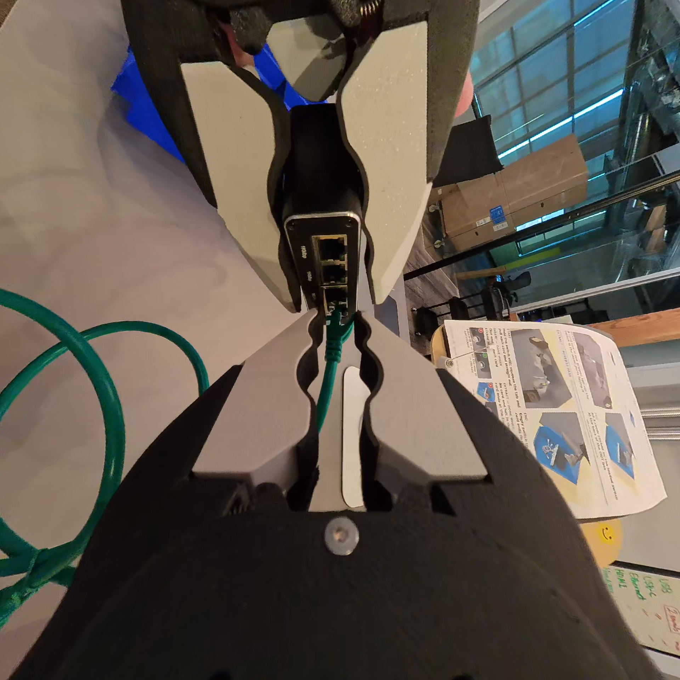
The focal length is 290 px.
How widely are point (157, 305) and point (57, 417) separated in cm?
12.0

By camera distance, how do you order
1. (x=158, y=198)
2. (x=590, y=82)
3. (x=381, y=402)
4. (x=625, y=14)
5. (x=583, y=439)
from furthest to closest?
(x=590, y=82), (x=625, y=14), (x=583, y=439), (x=158, y=198), (x=381, y=402)

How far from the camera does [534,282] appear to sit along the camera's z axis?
4125 millimetres

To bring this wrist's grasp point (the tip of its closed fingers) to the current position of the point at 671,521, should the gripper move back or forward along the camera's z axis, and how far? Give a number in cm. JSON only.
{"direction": "forward", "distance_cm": 282.1}

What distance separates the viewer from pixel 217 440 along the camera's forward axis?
0.070 meters

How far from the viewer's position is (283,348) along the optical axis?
0.339ft

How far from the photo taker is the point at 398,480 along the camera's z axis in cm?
6.9

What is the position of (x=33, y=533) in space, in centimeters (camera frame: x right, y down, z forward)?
(-20.4, 12.9, 19.0)

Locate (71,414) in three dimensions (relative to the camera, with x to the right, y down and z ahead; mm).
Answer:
(-205, 57, 217)

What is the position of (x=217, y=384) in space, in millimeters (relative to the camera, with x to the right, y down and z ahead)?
(-37, 14, 87)

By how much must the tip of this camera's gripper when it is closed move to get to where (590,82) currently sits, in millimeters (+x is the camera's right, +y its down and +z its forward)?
(3849, -3944, 4237)

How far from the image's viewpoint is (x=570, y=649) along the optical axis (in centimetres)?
3.9

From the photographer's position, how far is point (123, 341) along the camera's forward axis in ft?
0.834

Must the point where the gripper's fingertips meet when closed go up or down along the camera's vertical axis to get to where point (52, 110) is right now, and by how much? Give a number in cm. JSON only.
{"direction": "up", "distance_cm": 18.6}

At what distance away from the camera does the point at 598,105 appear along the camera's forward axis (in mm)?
4496

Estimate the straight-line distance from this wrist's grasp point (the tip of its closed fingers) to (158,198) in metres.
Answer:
0.285

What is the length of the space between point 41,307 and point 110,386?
0.110 ft

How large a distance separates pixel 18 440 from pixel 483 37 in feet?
19.161

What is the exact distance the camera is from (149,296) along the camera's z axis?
0.915 feet

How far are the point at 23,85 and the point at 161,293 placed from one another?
0.191m

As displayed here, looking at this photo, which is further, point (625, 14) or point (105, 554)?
point (625, 14)

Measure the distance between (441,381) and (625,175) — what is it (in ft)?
18.218

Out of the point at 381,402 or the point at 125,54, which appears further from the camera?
the point at 125,54

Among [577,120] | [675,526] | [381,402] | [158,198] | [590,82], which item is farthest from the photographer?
[577,120]

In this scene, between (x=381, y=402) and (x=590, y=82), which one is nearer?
(x=381, y=402)

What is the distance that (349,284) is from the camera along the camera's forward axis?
12.6cm

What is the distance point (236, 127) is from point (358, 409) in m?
0.465
